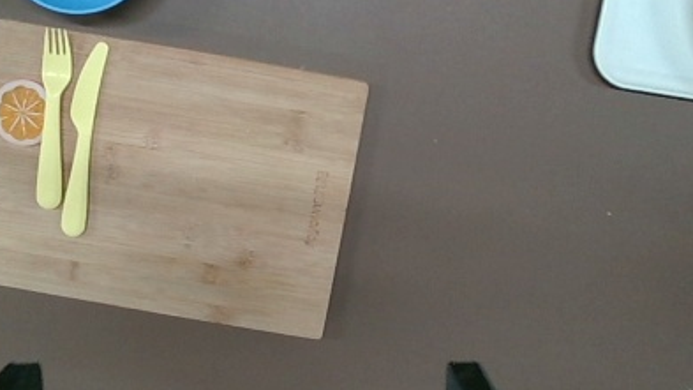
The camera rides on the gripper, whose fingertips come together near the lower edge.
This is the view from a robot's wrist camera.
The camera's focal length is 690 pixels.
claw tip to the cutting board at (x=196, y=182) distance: 45 centimetres
